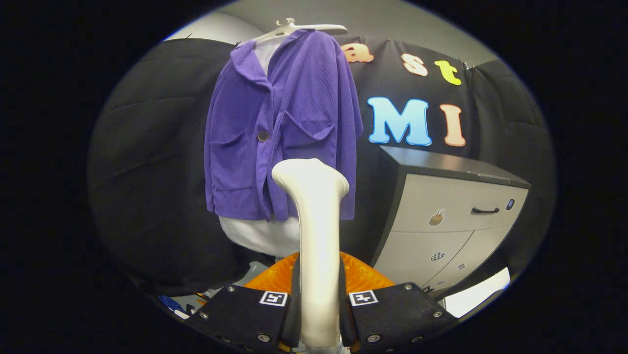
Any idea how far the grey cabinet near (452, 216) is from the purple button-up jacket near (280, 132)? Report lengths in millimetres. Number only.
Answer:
414
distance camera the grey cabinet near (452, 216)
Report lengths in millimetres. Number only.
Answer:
262
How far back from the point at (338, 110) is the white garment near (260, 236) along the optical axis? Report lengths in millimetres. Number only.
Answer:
82
